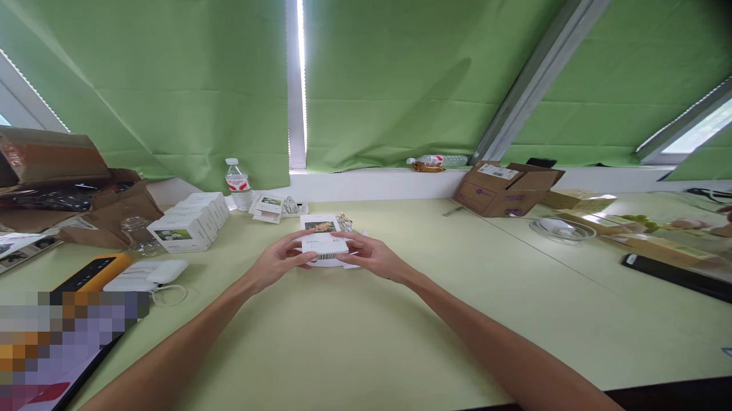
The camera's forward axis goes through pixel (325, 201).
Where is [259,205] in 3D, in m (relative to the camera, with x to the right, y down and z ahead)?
(-0.199, 0.015, 0.539)

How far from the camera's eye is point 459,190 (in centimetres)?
67.1

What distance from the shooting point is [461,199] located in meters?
0.661

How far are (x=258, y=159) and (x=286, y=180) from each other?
121mm

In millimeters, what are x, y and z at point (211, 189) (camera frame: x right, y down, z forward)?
(-348, -51, 548)

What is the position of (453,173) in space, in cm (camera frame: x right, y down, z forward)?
(45.3, -13.3, 63.1)

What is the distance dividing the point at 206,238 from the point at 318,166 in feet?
1.480

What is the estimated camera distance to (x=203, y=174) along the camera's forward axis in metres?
0.521

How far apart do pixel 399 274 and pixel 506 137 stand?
776mm

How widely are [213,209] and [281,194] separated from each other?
213 millimetres

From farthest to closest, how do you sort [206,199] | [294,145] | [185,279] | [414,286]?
1. [294,145]
2. [206,199]
3. [185,279]
4. [414,286]

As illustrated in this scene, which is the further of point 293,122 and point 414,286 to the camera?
point 293,122

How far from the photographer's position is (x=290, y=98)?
1.678 ft

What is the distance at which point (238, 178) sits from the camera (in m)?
0.533

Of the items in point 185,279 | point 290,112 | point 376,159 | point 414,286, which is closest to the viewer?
point 414,286

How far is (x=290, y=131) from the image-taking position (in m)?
0.564

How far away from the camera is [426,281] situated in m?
0.266

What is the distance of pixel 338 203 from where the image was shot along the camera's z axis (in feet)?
2.117

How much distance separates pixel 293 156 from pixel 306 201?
0.690 feet

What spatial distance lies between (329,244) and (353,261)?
5.5 cm

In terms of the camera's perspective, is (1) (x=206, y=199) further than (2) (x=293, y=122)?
No

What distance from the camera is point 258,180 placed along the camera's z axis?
1.906 ft

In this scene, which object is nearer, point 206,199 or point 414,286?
point 414,286
